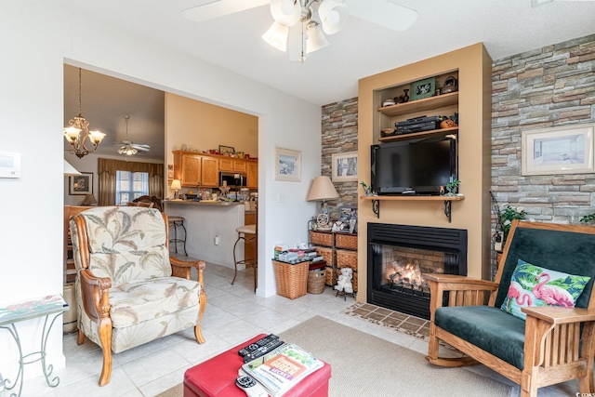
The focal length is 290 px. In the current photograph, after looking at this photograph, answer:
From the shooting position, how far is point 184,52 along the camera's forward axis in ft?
8.87

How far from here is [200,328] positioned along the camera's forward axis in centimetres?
242

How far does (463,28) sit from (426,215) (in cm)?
163

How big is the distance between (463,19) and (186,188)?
5560 mm

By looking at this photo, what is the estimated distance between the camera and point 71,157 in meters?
8.81

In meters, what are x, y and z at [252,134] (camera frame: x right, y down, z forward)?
(-1.19, -1.69, 7.54)

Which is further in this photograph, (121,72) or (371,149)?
(371,149)

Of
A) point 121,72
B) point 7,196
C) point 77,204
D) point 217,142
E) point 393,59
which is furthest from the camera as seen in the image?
point 77,204

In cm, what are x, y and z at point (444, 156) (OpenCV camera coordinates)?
(135, -38, 263)

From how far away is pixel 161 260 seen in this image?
260cm

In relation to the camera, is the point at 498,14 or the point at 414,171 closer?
the point at 498,14

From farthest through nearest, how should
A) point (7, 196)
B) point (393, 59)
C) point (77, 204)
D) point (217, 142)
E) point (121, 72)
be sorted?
point (77, 204) → point (217, 142) → point (393, 59) → point (121, 72) → point (7, 196)

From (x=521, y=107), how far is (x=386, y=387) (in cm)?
266

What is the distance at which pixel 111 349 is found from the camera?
188 cm

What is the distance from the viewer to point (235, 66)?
2986mm

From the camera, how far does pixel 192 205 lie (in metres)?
5.57

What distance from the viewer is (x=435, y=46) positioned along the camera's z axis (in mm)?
2566

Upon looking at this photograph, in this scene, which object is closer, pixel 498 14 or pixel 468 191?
pixel 498 14

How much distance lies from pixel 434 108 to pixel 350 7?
1987 mm

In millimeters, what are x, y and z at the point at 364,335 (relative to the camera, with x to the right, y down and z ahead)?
(581, 1177, 2465)

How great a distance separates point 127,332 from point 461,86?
3328mm

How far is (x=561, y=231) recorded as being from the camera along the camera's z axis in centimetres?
198

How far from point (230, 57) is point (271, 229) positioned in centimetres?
193
